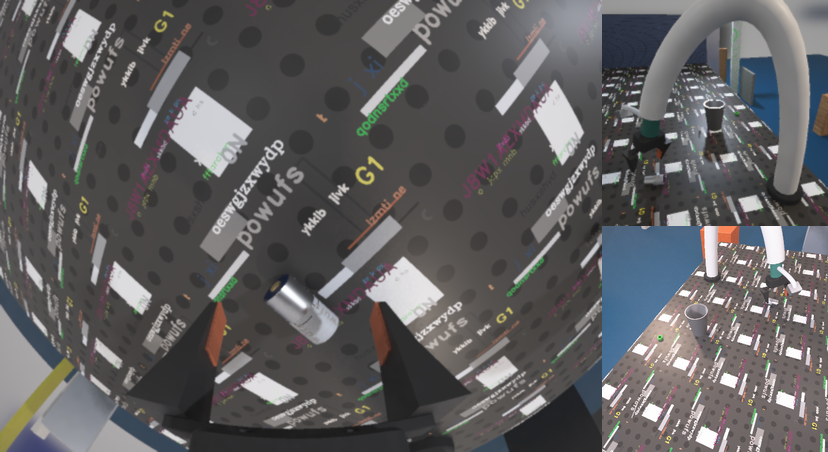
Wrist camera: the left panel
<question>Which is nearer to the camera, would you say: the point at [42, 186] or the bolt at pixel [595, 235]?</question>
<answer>Comparing how far the point at [42, 186] and the bolt at pixel [595, 235] are from the camera, the nearer is the bolt at pixel [595, 235].</answer>
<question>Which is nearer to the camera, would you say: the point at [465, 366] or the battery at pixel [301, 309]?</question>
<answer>Comparing how far the point at [465, 366] and the battery at pixel [301, 309] are from the camera, the nearer is the battery at pixel [301, 309].</answer>
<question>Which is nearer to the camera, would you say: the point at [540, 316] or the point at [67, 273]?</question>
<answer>Comparing how far the point at [540, 316] and the point at [67, 273] are from the camera, the nearer is the point at [540, 316].</answer>
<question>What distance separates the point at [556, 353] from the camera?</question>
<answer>The point at [556, 353] appears at a camera distance of 18.6 centimeters.</answer>
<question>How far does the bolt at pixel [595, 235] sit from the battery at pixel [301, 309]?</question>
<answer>From the battery at pixel [301, 309] to the bolt at pixel [595, 235] it is 26.5 centimeters.</answer>
